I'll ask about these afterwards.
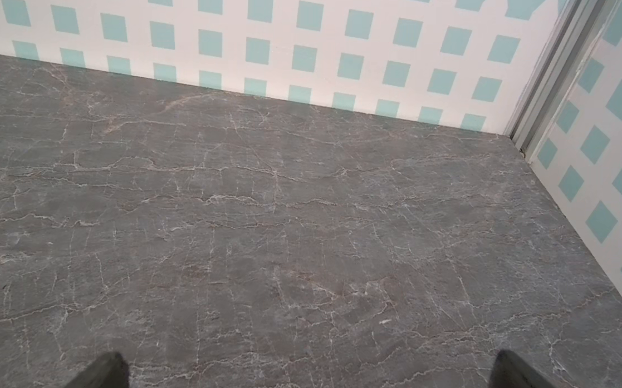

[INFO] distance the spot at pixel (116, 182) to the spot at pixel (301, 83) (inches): 10.6
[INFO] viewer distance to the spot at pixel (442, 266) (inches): 11.6
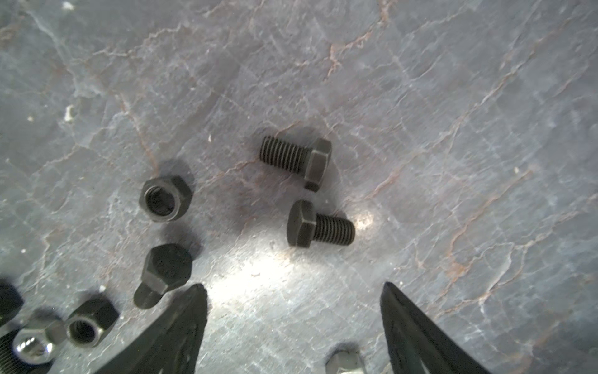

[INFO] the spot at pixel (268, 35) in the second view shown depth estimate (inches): 4.1
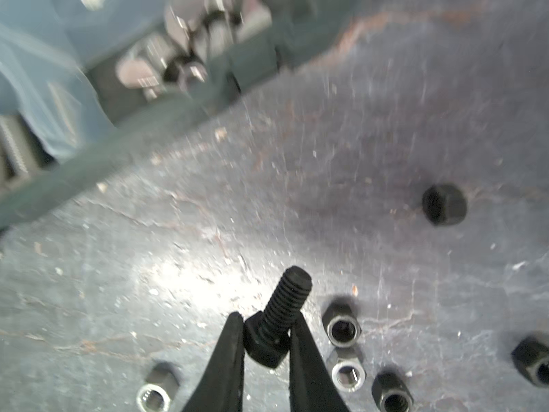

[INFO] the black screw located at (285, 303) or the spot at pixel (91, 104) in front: black screw located at (285, 303)
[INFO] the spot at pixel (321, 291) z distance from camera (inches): 6.2
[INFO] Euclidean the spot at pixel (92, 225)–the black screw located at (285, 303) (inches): 6.0
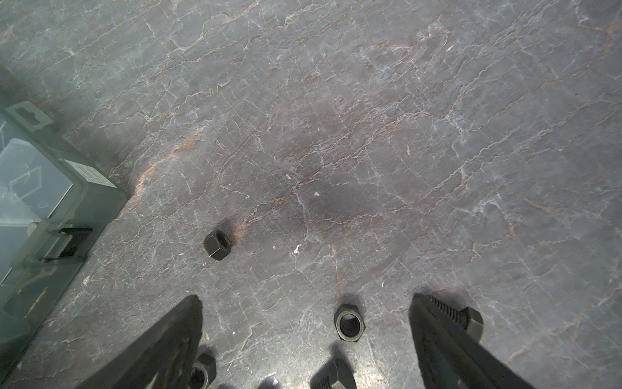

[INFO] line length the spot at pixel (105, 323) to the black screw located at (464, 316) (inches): 11.5
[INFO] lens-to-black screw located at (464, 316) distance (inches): 5.9
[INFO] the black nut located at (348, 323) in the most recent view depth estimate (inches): 6.5
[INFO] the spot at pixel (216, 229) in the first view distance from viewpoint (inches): 11.3
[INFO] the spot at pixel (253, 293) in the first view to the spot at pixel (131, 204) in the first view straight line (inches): 4.8
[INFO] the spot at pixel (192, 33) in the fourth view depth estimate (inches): 9.4
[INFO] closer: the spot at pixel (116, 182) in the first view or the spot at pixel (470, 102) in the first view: spot at pixel (116, 182) in the first view
